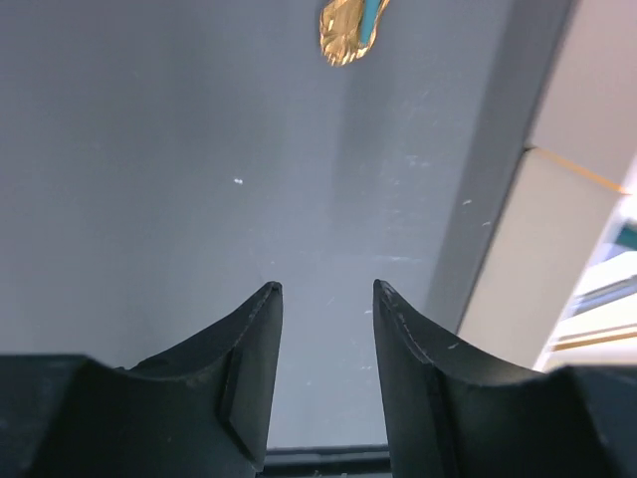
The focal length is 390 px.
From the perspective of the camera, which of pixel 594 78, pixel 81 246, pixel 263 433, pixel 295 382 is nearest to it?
pixel 263 433

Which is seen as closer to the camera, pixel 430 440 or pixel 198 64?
pixel 430 440

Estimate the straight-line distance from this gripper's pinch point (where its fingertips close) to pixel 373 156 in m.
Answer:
0.090

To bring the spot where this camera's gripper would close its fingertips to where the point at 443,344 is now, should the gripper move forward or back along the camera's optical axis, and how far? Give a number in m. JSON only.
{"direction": "back", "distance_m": 0.064}

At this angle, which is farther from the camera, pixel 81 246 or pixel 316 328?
pixel 316 328

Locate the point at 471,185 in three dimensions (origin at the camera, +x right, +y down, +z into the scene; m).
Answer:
(0.085, -0.031, 0.223)

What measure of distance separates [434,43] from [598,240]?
115 millimetres

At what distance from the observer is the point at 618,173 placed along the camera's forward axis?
153 millimetres

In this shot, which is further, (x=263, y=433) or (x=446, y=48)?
(x=446, y=48)

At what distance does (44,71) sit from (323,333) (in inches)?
8.10

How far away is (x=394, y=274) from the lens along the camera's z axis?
9.67 inches

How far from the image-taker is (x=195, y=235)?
0.707ft

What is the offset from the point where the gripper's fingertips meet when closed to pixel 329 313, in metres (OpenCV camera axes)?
(0.003, 0.029, 0.105)

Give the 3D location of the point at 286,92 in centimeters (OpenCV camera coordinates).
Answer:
(-1.8, -7.1, 18.6)

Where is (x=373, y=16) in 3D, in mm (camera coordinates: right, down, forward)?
(22, -98, 170)

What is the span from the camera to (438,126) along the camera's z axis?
204mm

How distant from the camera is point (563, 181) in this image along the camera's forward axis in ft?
0.602

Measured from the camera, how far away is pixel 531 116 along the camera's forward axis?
0.207 m

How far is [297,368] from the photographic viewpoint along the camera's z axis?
0.274 metres

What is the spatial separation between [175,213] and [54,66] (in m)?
0.083

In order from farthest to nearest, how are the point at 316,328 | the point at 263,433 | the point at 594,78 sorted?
the point at 316,328
the point at 594,78
the point at 263,433

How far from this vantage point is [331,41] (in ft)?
0.578

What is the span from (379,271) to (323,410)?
131 mm

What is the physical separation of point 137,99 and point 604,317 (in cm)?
33.7

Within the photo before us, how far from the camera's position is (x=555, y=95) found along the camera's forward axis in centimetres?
19.0

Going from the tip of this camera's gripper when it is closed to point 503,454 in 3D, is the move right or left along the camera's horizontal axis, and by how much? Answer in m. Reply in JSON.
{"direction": "right", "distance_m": 0.020}

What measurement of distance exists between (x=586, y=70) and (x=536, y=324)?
0.399ft
